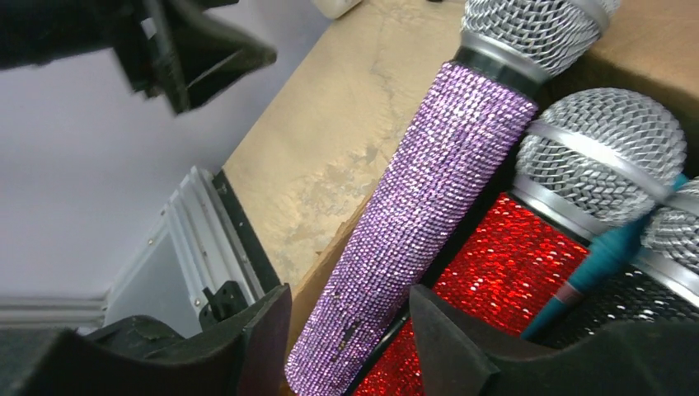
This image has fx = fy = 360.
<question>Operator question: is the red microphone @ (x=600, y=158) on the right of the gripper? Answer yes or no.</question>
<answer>Yes.</answer>
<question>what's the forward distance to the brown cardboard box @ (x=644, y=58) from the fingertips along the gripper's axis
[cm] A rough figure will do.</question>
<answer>Close to 5 centimetres.</answer>
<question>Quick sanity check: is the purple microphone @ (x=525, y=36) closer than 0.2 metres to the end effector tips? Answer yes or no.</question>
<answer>Yes.</answer>
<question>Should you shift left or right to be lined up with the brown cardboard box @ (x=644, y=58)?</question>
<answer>That's right.</answer>
